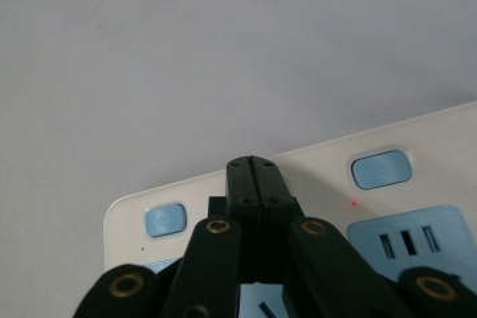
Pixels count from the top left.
In photo terms, if a rope tied to the power strip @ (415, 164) is pulled leftwards, does the power strip move away from the centre or toward the centre? Toward the centre
Compared with the spot now at the image centre, does the blue button @ (380, 170) slip out of the picture earlier or later when the camera turns left? Earlier
To drag the blue button @ (380, 170) away from the centre of the photo, which way should it be pulled, left or right? Right
